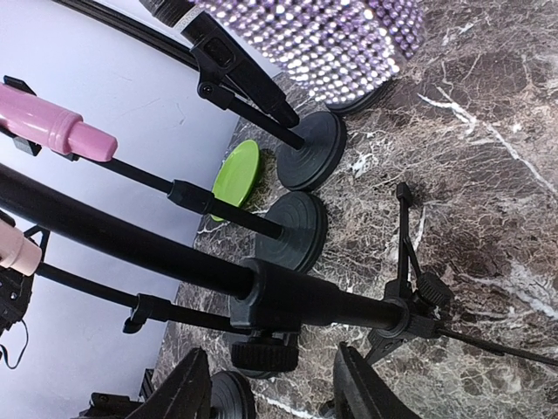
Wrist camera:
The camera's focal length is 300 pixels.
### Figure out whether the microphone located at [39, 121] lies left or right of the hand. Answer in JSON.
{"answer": "left"}

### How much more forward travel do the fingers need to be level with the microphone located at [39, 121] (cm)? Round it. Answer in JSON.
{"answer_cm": 11}

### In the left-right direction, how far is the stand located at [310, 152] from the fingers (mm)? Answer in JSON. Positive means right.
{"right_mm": 45}

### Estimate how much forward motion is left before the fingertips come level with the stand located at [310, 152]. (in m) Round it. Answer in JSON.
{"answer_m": 0.28}

